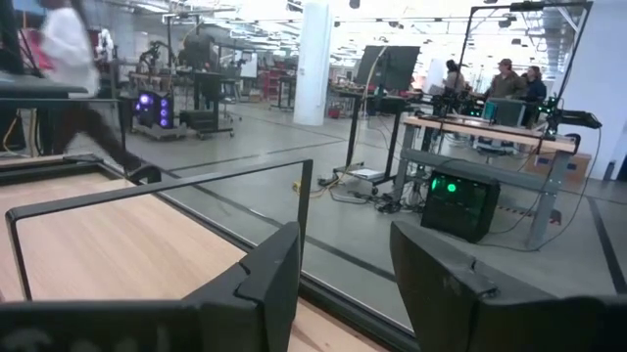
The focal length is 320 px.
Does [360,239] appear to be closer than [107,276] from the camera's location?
No

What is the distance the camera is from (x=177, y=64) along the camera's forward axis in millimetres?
4165

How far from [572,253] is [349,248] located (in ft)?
5.645

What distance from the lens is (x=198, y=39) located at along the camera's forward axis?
161.26 inches

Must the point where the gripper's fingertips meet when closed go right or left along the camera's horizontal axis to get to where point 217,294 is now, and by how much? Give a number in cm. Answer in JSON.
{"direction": "left", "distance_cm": 2.9}

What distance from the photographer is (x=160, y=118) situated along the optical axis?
13.283 ft

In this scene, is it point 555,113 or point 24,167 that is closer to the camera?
point 24,167

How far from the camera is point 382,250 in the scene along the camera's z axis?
2.178 meters

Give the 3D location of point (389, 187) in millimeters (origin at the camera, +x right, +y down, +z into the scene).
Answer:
(786, 97, 3346)

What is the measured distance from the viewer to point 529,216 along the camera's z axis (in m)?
2.937

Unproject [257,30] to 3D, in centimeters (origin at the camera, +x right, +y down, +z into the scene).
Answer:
(-84.6, -218.1, 470.0)

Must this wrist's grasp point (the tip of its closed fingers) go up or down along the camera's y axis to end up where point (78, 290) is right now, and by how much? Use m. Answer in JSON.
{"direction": "down", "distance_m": 0.083}

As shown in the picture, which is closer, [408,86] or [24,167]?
[24,167]

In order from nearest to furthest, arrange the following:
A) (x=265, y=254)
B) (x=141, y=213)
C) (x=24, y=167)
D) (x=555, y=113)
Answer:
1. (x=265, y=254)
2. (x=141, y=213)
3. (x=24, y=167)
4. (x=555, y=113)

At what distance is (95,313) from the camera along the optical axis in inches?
1.42

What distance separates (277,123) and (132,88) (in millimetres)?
2041

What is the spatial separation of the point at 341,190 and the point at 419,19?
257.0 centimetres

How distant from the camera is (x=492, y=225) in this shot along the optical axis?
272.0 cm

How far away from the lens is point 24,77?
1026mm

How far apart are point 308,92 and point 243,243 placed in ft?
14.657

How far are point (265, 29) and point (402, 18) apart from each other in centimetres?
194.8

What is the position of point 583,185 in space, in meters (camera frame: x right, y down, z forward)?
(3.651, 0.099, 4.286)

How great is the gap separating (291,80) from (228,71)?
923 mm

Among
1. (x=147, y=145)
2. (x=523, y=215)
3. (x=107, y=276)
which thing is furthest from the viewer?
(x=147, y=145)

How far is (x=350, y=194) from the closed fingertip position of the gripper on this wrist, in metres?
3.078

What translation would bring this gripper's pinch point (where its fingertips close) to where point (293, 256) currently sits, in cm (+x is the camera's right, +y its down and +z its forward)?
(-1.6, 0.3, -2.3)

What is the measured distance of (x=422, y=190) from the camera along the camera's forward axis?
301.4 centimetres
